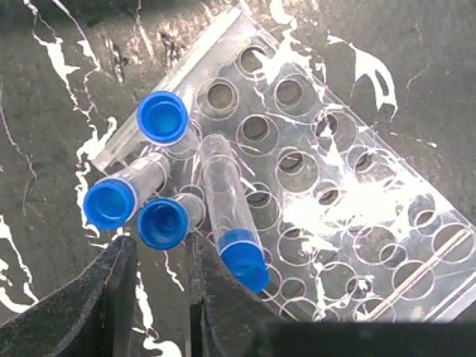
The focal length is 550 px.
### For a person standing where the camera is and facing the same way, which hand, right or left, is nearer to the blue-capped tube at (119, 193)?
left

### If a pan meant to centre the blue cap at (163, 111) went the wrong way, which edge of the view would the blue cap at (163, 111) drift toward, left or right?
left

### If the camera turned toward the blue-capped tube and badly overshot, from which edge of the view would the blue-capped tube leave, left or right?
right

